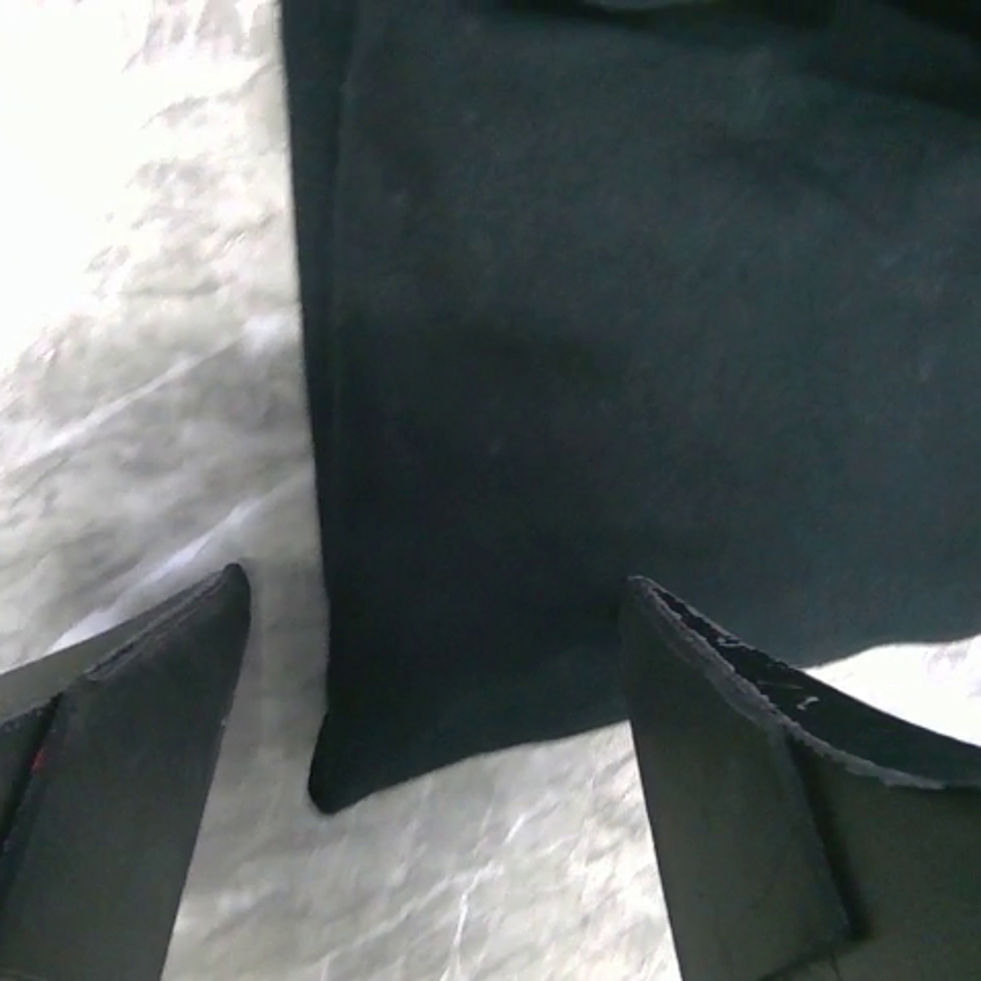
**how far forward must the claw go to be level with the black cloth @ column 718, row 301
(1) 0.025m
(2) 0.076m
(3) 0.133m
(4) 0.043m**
(2) 0.076m

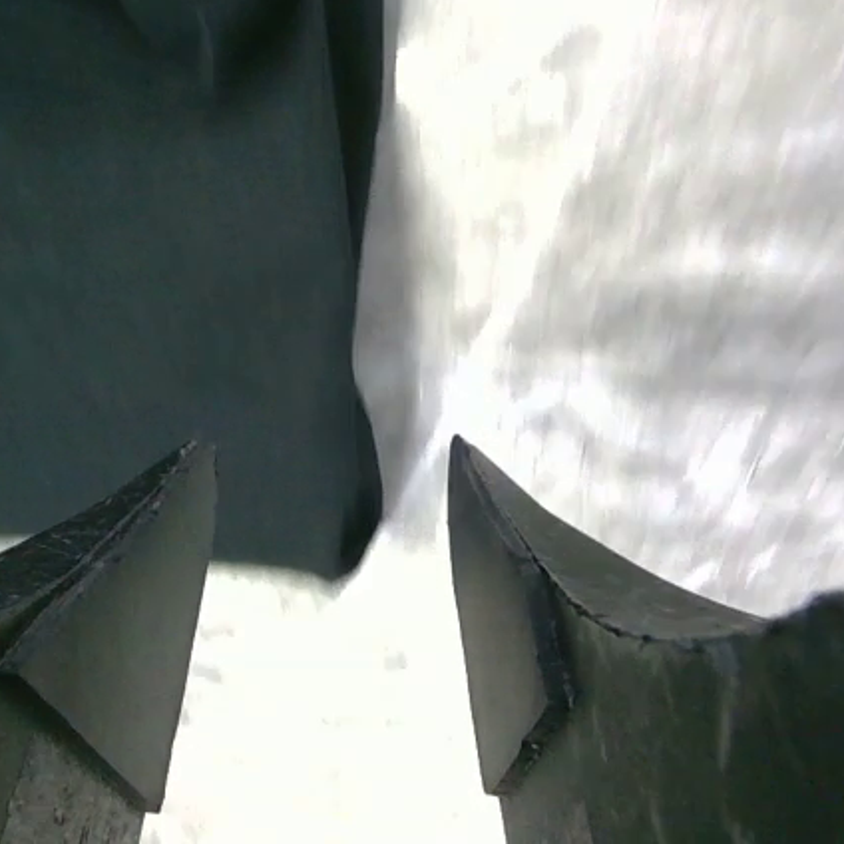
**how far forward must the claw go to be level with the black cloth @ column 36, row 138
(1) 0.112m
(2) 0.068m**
(1) 0.112m

